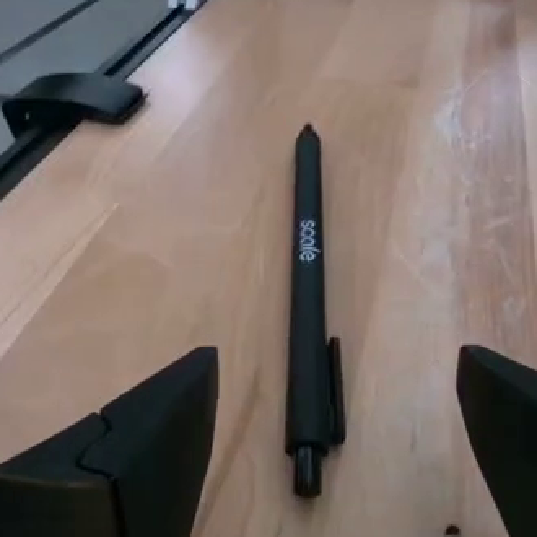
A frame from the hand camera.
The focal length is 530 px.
Q: Estimate the left/right move needed to align the gripper with the black pen near (313, 366). Report lengths in centimetres. Leave out the unit. Use signs: + is right.
A: -0.4
Q: In this picture, how far from the camera is the black pen near (313, 366), in centimetres? Leave out the unit.
A: 12.9
